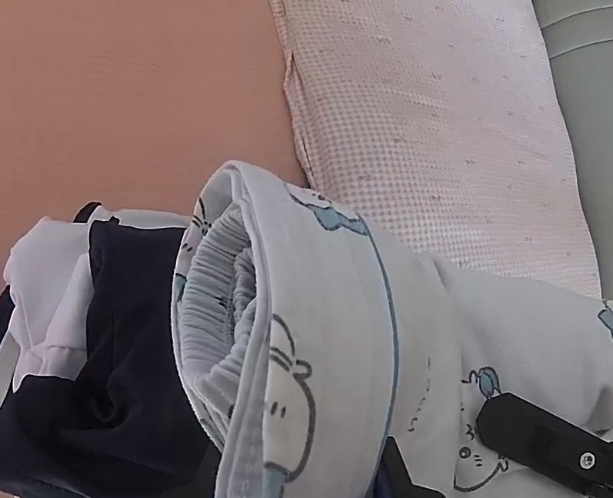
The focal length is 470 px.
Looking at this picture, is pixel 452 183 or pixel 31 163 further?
pixel 452 183

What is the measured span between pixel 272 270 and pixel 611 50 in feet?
2.080

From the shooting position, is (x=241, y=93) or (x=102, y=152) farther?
(x=241, y=93)

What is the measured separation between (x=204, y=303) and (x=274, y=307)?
4.4cm

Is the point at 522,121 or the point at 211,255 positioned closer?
the point at 211,255

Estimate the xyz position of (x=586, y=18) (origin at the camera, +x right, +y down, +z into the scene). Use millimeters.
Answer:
(376, -332, 521)

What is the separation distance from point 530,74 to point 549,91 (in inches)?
1.53

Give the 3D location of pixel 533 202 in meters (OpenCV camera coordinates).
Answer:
(0.239, -0.057, 0.468)

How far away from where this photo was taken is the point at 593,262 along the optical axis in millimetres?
508

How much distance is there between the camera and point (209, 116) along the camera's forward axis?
1.317 ft

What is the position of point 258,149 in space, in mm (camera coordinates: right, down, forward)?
(-42, -90, 425)

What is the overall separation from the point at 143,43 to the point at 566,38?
0.534 metres

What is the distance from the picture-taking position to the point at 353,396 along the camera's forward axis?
0.338ft

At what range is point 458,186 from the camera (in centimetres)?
41.3

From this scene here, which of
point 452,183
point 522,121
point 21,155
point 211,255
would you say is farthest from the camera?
point 522,121

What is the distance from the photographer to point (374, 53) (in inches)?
17.03

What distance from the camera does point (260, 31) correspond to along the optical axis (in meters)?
0.438

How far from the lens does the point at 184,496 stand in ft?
0.286

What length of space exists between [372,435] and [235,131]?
0.351 metres

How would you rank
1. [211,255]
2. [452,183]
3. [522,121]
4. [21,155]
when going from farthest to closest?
[522,121] > [452,183] > [21,155] > [211,255]

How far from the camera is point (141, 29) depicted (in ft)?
1.221

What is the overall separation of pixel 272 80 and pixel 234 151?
0.088 m

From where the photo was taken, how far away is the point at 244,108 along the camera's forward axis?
421 mm
